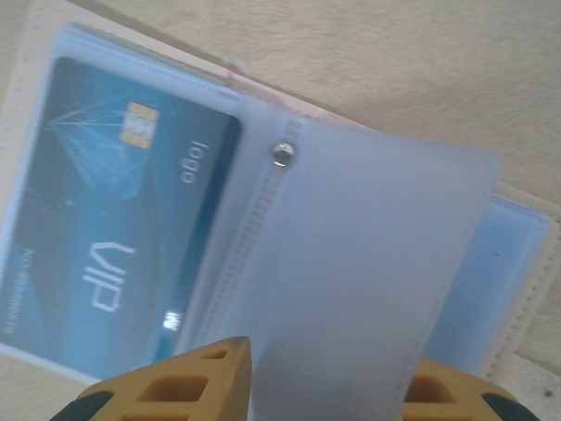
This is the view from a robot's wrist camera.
**Question:** Tell me which way, left or right, the TCP should go for the card near <133, 158>.
**Answer:** Pretty sure it's left.

**Question:** Tell me whether the hand should shift up or down, as the wrist camera sees it, to point at the card near <133, 158>.
**Answer:** Needs to go up.

